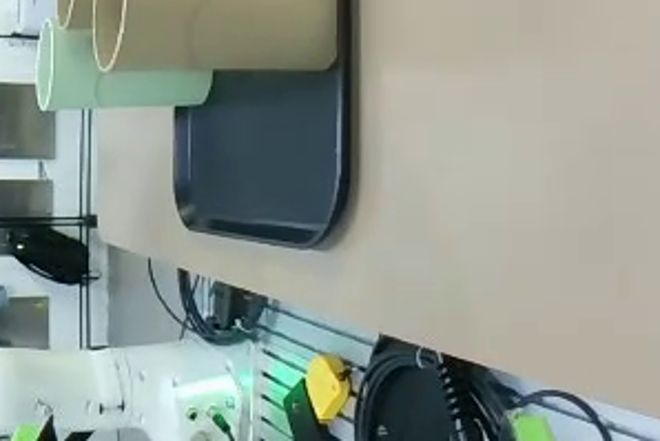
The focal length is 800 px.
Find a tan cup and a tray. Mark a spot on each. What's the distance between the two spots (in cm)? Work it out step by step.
Tan cup: pixel (178, 9), depth: about 47.7 cm
Tray: pixel (266, 147), depth: about 65.6 cm
Offset across the image: about 8.8 cm
Depth offset = 65.6 - 47.7 = 17.9 cm
Distance = sqrt(offset across the image^2 + depth offset^2) = sqrt(8.8^2 + 17.9^2) = 19.9 cm
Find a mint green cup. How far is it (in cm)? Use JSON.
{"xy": [69, 76], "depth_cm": 69.4}
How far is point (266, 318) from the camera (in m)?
1.007
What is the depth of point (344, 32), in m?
0.530
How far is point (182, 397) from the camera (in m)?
1.019
